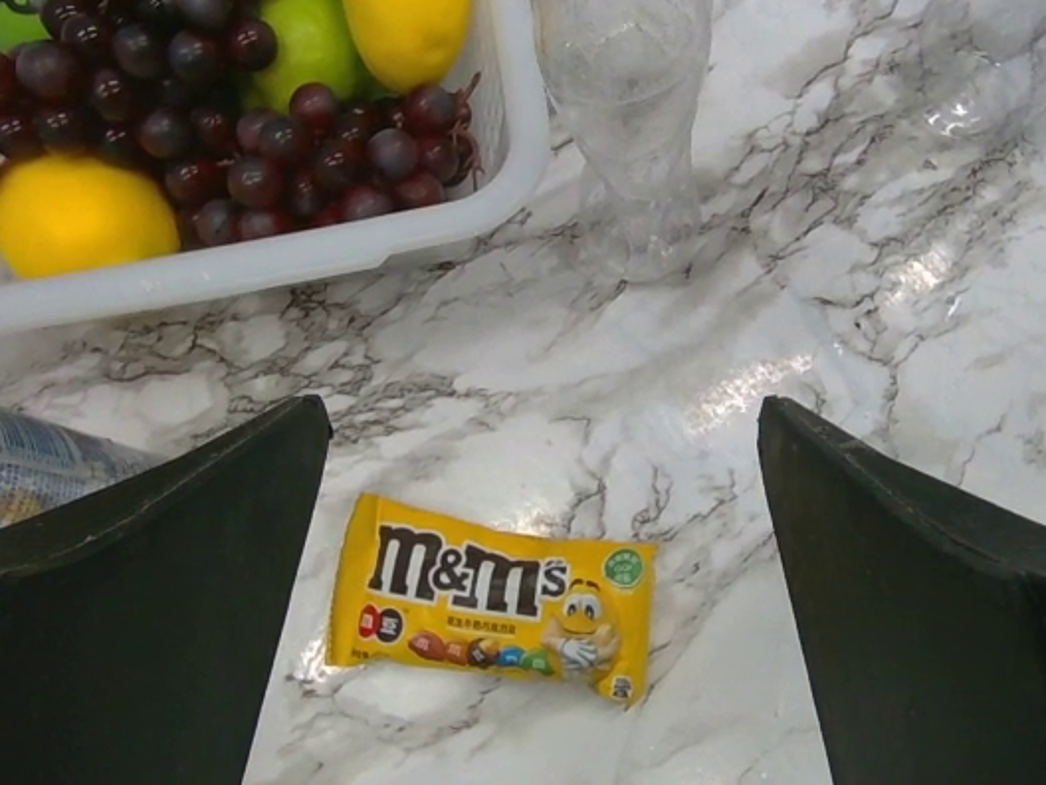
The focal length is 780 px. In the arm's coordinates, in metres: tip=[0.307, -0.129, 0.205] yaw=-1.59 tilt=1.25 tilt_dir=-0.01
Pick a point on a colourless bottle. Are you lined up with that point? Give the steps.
Colourless bottle: pixel (621, 52)
Spot straight below the gripper: (567, 531)
Offset right in the image ~ 0.020 m
Offset up in the image ~ 0.109 m
Image right, in the arm's axes = (cos(yaw), sin(yaw)) = (cos(-1.59), sin(-1.59)) = (-0.019, -1.000)
Image up, in the arm's axes = (-sin(yaw), cos(yaw)) = (1.000, -0.019)
Move = offset right * image right + offset up * image up = 0.020 * (-0.019, -1.000) + 0.109 * (1.000, -0.019) = (0.109, -0.022) m
New position = tip + move = (0.307, -0.129) + (0.109, -0.022) = (0.416, -0.151) m
Distance to move = sqrt(0.109**2 + (-0.022)**2) = 0.111 m
Lined up (within 0.02 m)? 0.111 >= 0.02, so no
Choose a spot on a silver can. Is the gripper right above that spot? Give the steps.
Silver can: pixel (14, 456)
Spot straight below the gripper: (567, 531)
Offset right in the image ~ -0.155 m
Offset up in the image ~ 0.008 m
Image right, in the arm's axes = (cos(yaw), sin(yaw)) = (cos(-1.59), sin(-1.59)) = (-0.019, -1.000)
Image up, in the arm's axes = (-sin(yaw), cos(yaw)) = (1.000, -0.019)
Move = offset right * image right + offset up * image up = -0.155 * (-0.019, -1.000) + 0.008 * (1.000, -0.019) = (0.011, 0.155) m
New position = tip + move = (0.307, -0.129) + (0.011, 0.155) = (0.318, 0.026) m
Distance to move = sqrt(0.011**2 + 0.155**2) = 0.155 m
Lined up (within 0.02 m)? 0.155 >= 0.02, so no
